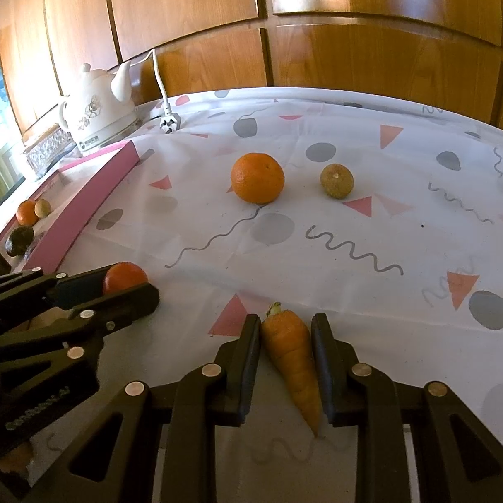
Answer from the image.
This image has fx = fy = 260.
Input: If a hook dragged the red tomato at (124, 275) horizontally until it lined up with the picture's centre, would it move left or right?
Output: Right.
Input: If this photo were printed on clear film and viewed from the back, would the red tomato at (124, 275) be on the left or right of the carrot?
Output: Right.
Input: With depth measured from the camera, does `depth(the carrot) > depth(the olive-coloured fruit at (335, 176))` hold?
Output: No.
